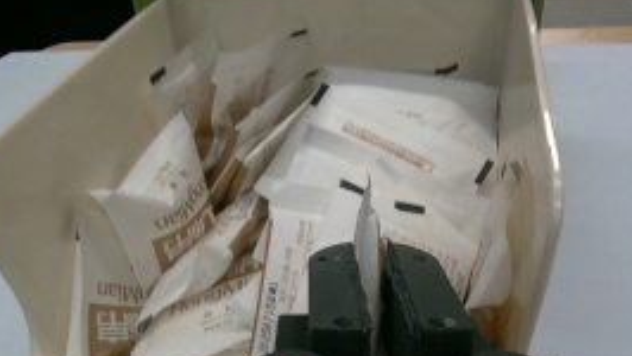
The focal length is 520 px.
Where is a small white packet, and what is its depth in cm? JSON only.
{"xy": [203, 262], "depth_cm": 16.5}
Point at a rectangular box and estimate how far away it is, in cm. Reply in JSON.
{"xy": [407, 22], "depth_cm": 19.4}
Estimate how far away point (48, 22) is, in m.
1.253
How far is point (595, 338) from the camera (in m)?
0.200
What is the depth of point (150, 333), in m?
0.169
